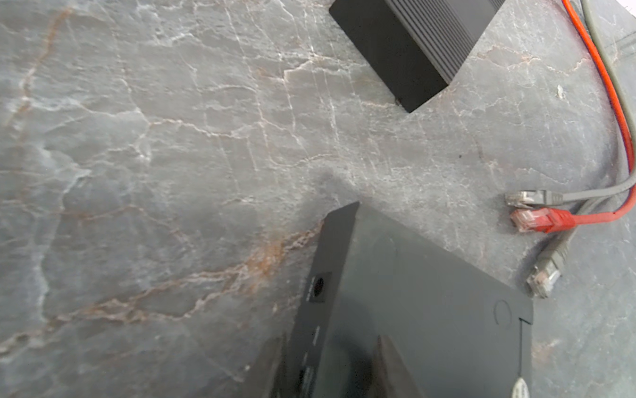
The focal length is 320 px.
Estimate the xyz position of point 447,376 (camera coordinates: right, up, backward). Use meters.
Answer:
(0.043, -0.055, -0.110)

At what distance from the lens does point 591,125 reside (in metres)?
0.29

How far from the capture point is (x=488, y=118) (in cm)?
20.9

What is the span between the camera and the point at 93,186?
97 mm

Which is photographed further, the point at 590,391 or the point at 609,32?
the point at 609,32

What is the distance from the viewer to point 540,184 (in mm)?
221

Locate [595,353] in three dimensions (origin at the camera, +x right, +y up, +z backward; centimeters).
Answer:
(17.6, -9.1, -20.6)

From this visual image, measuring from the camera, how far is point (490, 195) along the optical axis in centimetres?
19.1

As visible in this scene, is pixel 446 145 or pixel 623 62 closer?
pixel 446 145

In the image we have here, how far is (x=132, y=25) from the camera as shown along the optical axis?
0.367 ft

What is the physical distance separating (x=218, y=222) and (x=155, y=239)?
2.0 centimetres

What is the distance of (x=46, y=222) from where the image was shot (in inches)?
3.57

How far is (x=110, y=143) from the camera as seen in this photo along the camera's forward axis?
10.2 cm

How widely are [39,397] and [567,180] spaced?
0.31 m

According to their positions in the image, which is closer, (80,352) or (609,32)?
(80,352)

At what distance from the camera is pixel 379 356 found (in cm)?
8.7

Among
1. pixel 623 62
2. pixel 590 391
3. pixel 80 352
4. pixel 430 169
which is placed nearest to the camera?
pixel 80 352

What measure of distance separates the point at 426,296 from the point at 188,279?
79 mm

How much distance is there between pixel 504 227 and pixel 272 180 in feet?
0.48

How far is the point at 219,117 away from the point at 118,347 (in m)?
0.07

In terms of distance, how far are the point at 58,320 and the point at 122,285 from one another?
16 millimetres

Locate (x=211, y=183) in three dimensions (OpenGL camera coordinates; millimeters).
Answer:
(-38, 6, -114)

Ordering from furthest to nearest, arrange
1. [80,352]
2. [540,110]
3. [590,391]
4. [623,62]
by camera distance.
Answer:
[623,62], [540,110], [590,391], [80,352]
